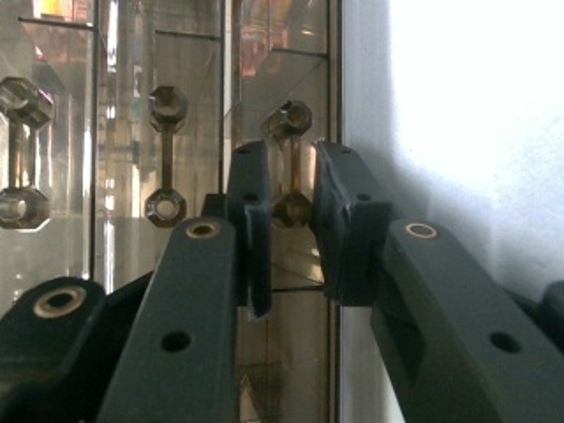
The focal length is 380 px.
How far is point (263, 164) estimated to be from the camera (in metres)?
0.09

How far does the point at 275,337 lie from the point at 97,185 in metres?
0.06

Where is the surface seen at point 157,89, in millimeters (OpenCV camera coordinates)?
(-31, -30, 93)

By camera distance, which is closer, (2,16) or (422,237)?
(422,237)

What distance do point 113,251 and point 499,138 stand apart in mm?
89

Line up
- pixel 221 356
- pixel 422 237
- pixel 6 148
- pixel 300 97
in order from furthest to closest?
1. pixel 300 97
2. pixel 6 148
3. pixel 422 237
4. pixel 221 356

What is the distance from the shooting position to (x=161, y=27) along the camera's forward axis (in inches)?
3.99

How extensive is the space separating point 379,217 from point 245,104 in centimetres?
5.4

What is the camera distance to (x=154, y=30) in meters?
0.10

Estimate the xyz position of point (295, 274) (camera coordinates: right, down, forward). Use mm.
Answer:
(3, 17, 102)

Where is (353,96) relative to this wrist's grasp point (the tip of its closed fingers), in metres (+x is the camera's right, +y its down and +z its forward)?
(0.021, -0.029, 0.003)

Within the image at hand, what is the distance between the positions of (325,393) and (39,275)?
8.1 cm

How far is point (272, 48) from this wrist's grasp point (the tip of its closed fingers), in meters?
0.04

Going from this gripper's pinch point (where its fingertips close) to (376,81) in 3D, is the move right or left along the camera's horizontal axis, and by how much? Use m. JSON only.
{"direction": "right", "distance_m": 0.025}

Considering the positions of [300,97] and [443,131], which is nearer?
[443,131]

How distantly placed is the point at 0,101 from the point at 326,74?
84mm

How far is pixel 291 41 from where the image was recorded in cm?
11.2

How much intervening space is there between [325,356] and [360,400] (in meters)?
0.01

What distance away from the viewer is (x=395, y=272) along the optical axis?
0.07 metres

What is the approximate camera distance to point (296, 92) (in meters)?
0.11

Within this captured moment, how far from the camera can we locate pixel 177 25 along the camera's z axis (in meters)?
0.10

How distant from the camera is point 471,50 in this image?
2.85 inches

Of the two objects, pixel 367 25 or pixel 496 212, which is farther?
pixel 367 25

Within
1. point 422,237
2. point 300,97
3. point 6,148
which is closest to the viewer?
point 422,237

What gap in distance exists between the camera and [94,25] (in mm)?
96

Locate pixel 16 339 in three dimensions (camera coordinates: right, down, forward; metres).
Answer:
(-0.035, 0.017, 0.048)

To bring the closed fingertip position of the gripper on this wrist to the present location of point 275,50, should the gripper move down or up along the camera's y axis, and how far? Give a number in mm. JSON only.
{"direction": "up", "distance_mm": 42}
